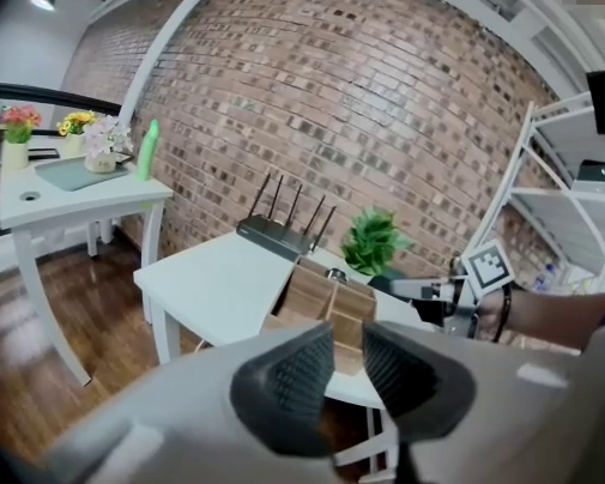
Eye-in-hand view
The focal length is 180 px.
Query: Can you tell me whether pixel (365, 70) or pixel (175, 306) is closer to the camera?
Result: pixel (175, 306)
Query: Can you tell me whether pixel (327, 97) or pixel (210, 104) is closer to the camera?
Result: pixel (327, 97)
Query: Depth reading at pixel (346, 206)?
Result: 74.2 cm
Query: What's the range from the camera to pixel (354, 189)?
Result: 71.6 cm
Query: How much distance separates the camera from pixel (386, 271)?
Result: 68.4 cm
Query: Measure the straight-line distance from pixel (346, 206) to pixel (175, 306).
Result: 66.6 cm
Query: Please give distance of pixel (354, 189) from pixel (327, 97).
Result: 42.4 cm
